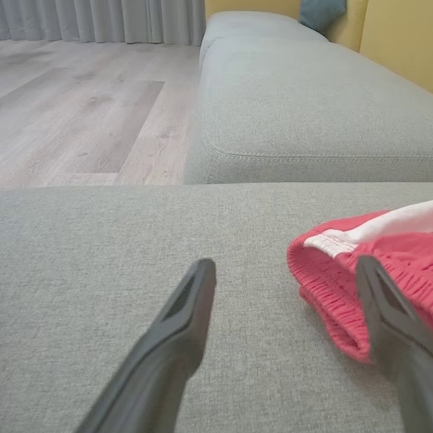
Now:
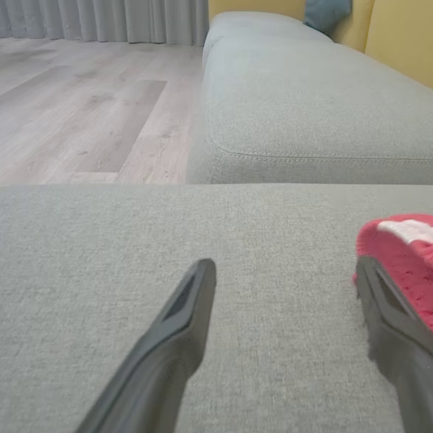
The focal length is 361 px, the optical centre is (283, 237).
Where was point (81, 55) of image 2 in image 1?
[79, 56]
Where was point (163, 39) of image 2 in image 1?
[160, 39]
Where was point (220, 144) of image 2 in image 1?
[216, 145]
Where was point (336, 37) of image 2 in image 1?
[331, 36]
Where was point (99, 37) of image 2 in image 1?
[97, 38]
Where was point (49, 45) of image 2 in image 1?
[47, 46]
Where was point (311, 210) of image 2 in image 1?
[299, 207]
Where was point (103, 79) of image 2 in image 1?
[101, 80]
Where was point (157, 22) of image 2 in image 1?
[155, 22]
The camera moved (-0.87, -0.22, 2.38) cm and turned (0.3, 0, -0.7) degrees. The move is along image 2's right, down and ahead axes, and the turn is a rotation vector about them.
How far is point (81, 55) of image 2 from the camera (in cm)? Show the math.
Same point in image 1: (79, 56)
Lens distortion: too large to triangulate
Estimated depth ~ 255.1 cm
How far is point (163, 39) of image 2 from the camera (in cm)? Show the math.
Same point in image 1: (160, 39)
Lens distortion: small
Corrected for the turn = (160, 39) rotated by (-0.3, 0, 0.7) degrees = (163, 40)
Parallax in y = 40 - 39 = 1 px, too small to triangulate
Estimated depth ~ 321.4 cm
